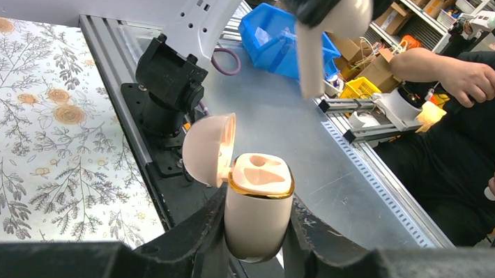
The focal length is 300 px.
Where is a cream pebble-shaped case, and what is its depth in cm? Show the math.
Location: (257, 178)
Edges: (209, 116), (279, 247)
Size in pixels = √((279 − 209)² + (247 − 116)²) = 149 px
True size ≈ 5.4 cm
Depth = focal length × true size ÷ size in pixels = 300 × 5.4 ÷ 149 = 10.9 cm
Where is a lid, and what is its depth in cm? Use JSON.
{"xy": [208, 143], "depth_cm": 10.7}
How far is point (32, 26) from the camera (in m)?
0.513
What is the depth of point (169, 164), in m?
0.449
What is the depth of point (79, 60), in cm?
51.4
